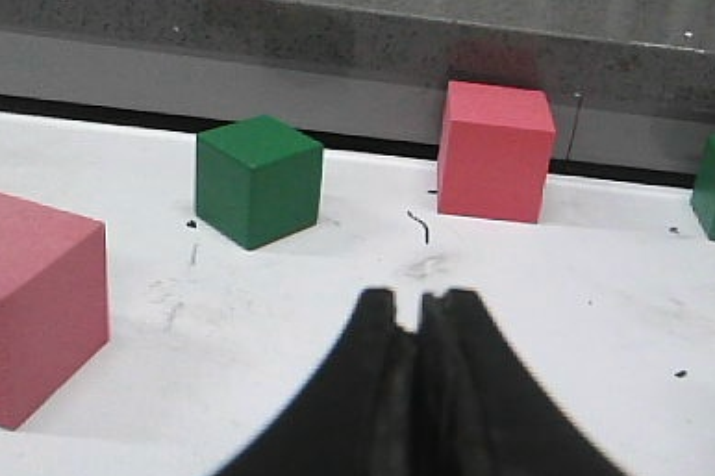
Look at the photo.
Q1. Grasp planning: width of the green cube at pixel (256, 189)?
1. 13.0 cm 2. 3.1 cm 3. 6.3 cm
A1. 3.

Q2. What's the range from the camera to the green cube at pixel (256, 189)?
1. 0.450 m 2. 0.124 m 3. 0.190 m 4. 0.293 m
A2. 1.

